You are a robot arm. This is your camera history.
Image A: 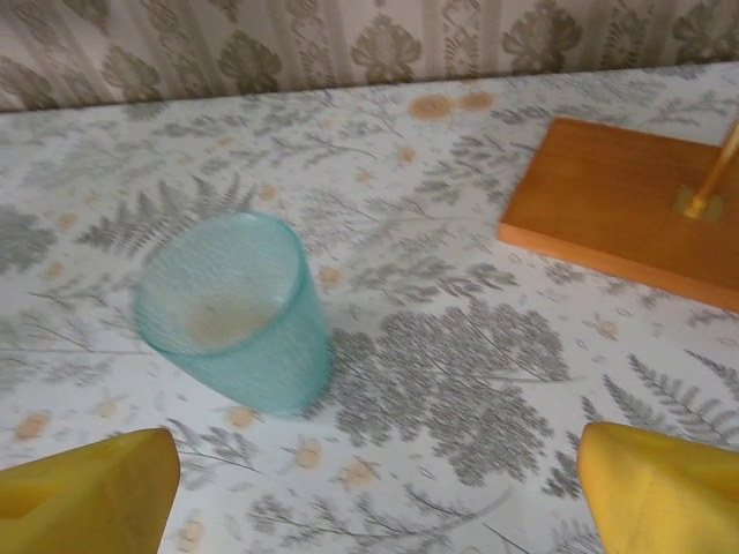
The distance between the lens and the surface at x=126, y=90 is 502mm.
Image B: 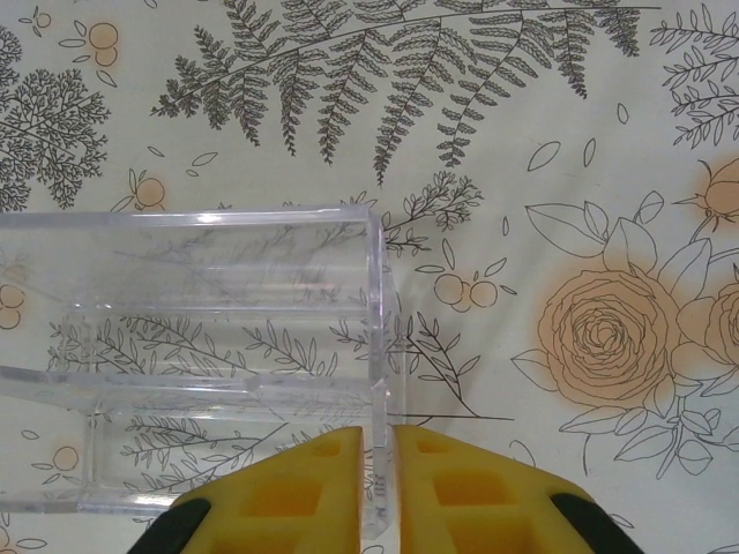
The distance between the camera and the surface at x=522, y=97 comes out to 139mm.
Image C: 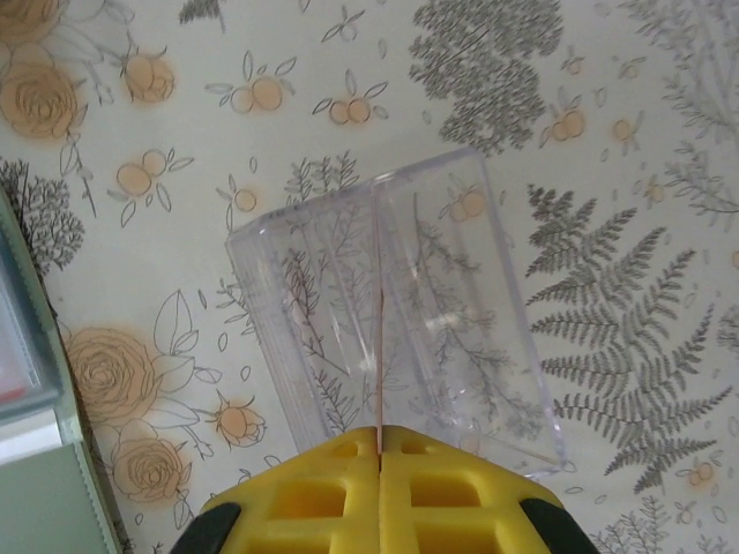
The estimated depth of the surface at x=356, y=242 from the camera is 186mm.
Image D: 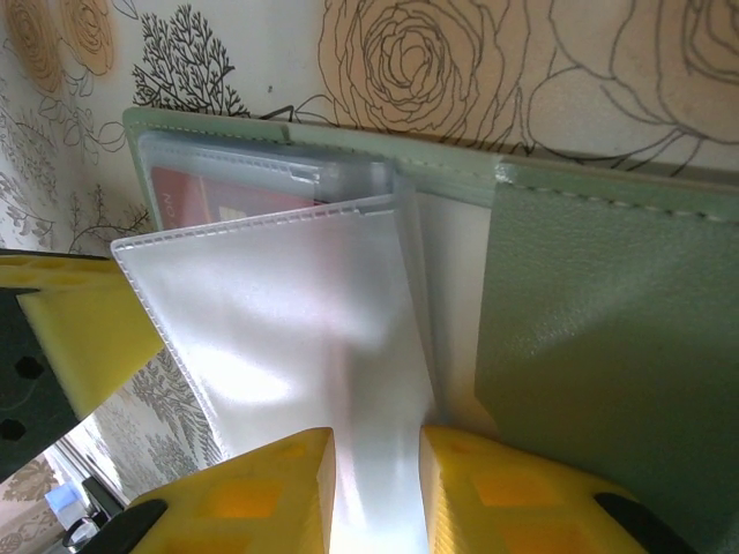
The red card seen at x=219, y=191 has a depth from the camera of 90mm.
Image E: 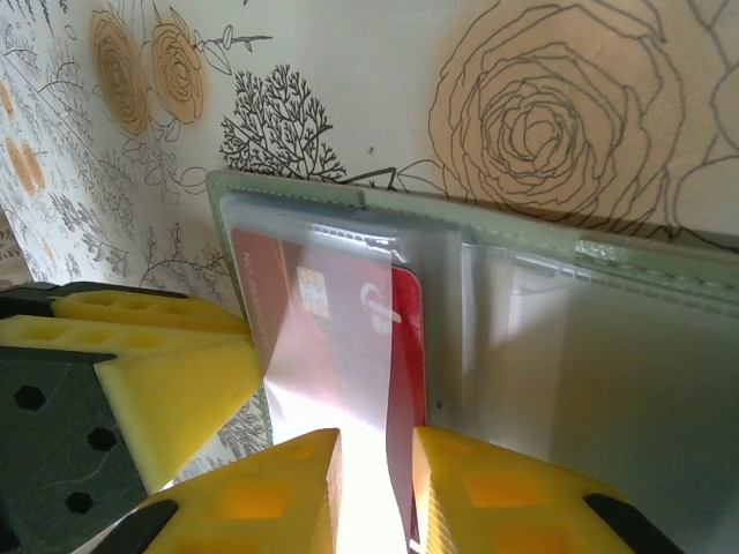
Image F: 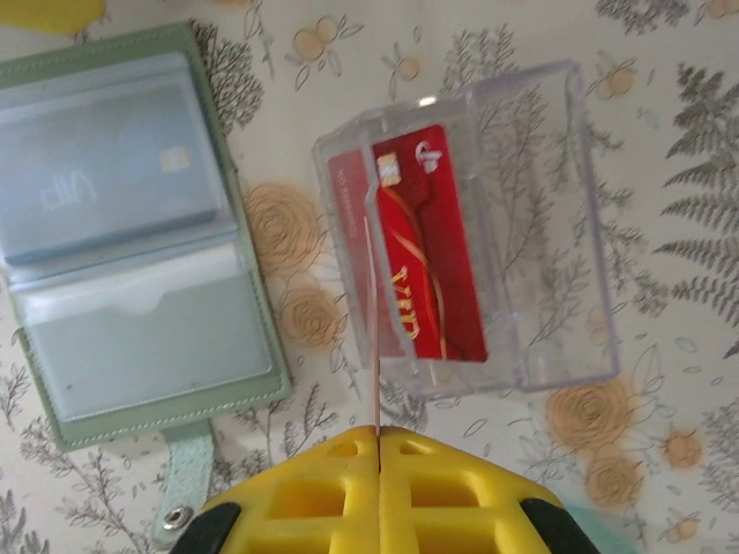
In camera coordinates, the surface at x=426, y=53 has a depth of 189mm.
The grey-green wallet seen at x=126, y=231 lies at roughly 179mm from the camera.
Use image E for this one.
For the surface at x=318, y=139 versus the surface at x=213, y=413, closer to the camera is the surface at x=318, y=139.
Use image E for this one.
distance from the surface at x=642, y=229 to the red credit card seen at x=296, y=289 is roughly 71mm
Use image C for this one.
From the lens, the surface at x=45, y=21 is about 164mm away.
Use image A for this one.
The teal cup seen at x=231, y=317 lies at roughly 249mm from the camera.
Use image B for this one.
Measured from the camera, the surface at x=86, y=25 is 159mm away.
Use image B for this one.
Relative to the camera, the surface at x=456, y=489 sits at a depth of 71mm.
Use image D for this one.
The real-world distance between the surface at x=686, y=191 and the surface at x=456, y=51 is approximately 35mm.
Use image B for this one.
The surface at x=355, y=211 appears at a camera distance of 139mm.
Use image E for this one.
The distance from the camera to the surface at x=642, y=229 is 60mm.
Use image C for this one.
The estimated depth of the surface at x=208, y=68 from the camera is 174mm.
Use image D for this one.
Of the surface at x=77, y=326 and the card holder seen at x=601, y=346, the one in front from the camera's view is the card holder seen at x=601, y=346.
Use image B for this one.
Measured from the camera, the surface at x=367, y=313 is 133mm away.
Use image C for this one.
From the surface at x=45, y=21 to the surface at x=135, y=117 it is 45mm.
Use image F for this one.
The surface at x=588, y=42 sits 193mm from the camera.
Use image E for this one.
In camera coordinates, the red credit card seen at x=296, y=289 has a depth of 105mm.
